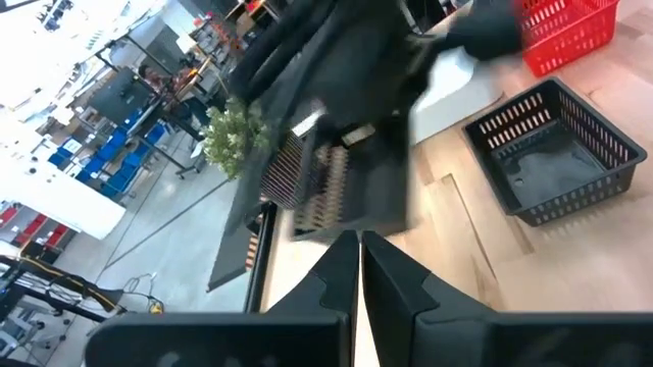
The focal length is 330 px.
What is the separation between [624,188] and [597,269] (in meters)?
0.08

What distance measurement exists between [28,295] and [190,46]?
3.41 metres

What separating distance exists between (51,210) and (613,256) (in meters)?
6.01

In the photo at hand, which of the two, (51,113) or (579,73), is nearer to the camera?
(579,73)

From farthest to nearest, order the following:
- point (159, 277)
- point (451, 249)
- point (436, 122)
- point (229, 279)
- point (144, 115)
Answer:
point (144, 115) > point (159, 277) > point (229, 279) > point (436, 122) > point (451, 249)

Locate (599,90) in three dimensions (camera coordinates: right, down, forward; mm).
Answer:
(323, -115, 391)

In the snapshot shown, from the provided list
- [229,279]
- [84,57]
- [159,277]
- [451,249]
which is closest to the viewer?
[451,249]

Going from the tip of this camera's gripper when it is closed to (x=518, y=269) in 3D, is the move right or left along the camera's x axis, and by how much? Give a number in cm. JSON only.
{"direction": "right", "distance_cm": 18.2}

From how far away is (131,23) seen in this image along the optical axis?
4363mm

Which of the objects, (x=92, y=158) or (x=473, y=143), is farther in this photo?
(x=92, y=158)

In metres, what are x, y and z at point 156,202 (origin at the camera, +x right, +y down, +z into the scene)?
(-2.596, 0.238, 4.935)

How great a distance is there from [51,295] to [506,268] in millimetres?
3730

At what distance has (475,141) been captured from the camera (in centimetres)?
41.9

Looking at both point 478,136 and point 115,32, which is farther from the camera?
point 115,32

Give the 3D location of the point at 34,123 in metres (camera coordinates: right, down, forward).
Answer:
(-3.927, -0.834, 4.344)

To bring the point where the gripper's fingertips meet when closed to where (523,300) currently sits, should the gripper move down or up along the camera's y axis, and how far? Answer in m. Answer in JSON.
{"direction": "down", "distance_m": 0.090}

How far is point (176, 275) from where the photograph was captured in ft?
10.12

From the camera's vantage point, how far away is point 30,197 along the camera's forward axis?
4.45 m

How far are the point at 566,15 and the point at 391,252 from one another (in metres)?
0.61

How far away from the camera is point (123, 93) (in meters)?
3.67

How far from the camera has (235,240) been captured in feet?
9.14

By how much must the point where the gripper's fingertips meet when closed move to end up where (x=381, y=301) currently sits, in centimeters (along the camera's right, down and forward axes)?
(0.2, 0.8, -3.1)

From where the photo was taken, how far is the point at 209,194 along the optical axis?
3.78 metres

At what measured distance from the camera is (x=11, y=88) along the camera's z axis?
412.3 centimetres

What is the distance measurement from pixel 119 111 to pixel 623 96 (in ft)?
14.19

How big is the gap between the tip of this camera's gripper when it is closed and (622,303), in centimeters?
28.8

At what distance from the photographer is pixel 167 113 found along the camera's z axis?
12.946 ft
